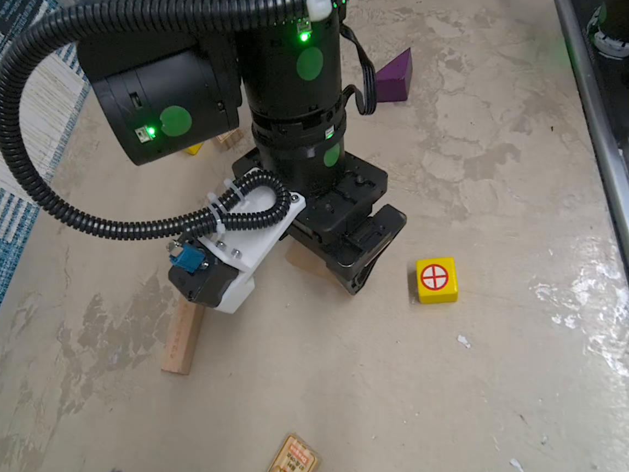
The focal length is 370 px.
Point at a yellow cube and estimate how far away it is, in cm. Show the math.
Pixel: (436, 271)
Edges: (417, 282), (457, 279)
Size in the image = √((457 − 417)² + (282 − 279)²) = 40 px
Physical size ≈ 3.0 cm
Distance = focal length × physical size / size in the image = 370 × 3.0 / 40 = 27.8 cm
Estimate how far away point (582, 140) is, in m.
0.311
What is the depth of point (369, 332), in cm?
31.4
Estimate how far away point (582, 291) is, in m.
0.268
